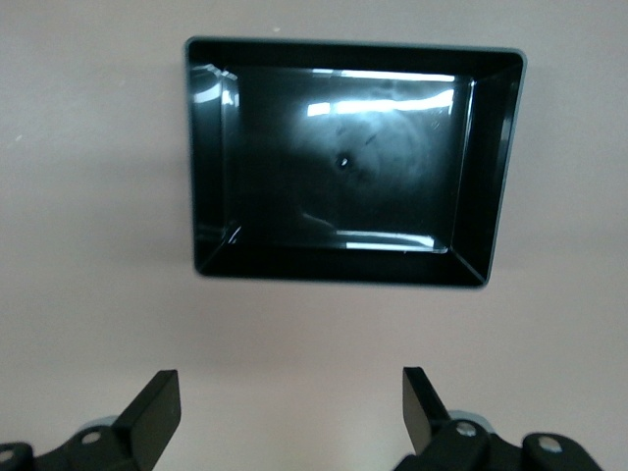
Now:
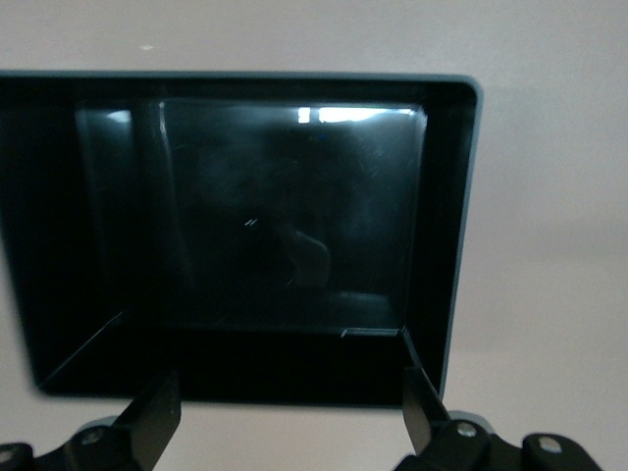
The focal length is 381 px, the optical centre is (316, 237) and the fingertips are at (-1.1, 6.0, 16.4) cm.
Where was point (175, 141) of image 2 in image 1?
[291, 99]
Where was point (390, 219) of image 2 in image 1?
[444, 162]
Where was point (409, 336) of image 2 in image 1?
[457, 251]
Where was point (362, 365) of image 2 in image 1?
[425, 267]
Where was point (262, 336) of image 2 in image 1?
[344, 251]
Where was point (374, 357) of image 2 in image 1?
[433, 263]
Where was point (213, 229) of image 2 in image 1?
[313, 167]
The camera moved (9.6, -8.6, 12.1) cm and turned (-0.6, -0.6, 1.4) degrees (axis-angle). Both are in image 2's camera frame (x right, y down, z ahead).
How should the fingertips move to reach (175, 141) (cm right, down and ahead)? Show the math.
In image 1: (291, 99)
Lens distortion: small
Corrected for the turn = (291, 99) rotated by (0.6, 0.6, -1.4) degrees = (291, 95)
Disparity in x = 291 − 175 = 116 px
Pixels from centre = 291 − 316 = -25 px
Depth = (focal length × move right − pixels from centre × move ahead) ÷ disparity = (381 × 9.6 − (-25) × 12.1) ÷ 116 = (3657.6 − (-302.5)) ÷ 116 = 3960.1 ÷ 116 = 34.1 cm
Right of the camera = (x − centre x) × depth ÷ focal length = (175 − 316) × 34.1 ÷ 381 = -12.6 cm
Down from the camera = (y − centre y) × depth ÷ focal length = (141 − 237) × 34.1 ÷ 381 = -8.6 cm
Offset = (right, down, depth) − fingertips = (-12.6, -8.6, 34.1) − (-1.1, 6.0, 16.4) = (-11.5, -14.6, 17.7) cm
Between the fingers? no
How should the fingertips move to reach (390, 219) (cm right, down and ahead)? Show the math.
In image 1: (444, 162)
Lens distortion: small
Corrected for the turn = (444, 162) rotated by (0.6, 0.6, -1.4) degrees = (447, 154)
Disparity in y = 154 − 219 = -65 px
Pixels from centre = 154 − 237 = -83 px
Depth = (focal length × move down − pixels from centre × move ahead) ÷ disparity = (381 × (-8.6) − (-83) × 12.1) ÷ (-65) = (-3276.6 − (-1004.3)) ÷ (-65) = -2272.3 ÷ (-65) = 35.0 cm
Right of the camera = (x − centre x) × depth ÷ focal length = (390 − 316) × 35.0 ÷ 381 = 6.8 cm
Down from the camera = (y − centre y) × depth ÷ focal length = (219 − 237) × 35.0 ÷ 381 = -1.7 cm
Offset = (right, down, depth) − fingertips = (6.8, -1.7, 35.0) − (-1.1, 6.0, 16.4) = (7.9, -7.7, 18.6) cm
Between the fingers? no
